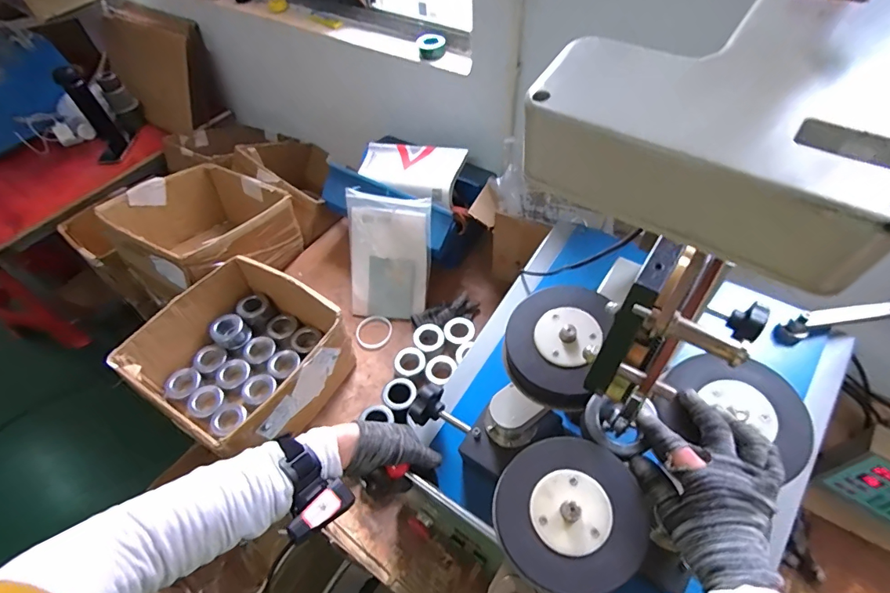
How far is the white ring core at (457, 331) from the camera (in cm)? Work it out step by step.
Edge pixels: (443, 332), (475, 332)
Actual size ≈ 7.4 cm
Apparent size = 475 − 443 = 32 px
Focal length ≈ 440 px
Distance from the camera = focal length × actual size ÷ apparent size = 440 × 7.4 ÷ 32 = 101.8 cm
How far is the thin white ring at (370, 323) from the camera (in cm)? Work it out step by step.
Edge pixels: (354, 332), (392, 332)
Actual size ≈ 9.0 cm
Apparent size = 392 − 354 = 38 px
Distance from the camera = focal length × actual size ÷ apparent size = 440 × 9.0 ÷ 38 = 104.2 cm
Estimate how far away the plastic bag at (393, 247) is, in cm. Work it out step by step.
Edge pixels: (390, 197), (389, 319)
Actual size ≈ 28.1 cm
Apparent size = √((390 − 389)² + (319 − 197)²) = 122 px
Distance from the camera = focal length × actual size ÷ apparent size = 440 × 28.1 ÷ 122 = 101.3 cm
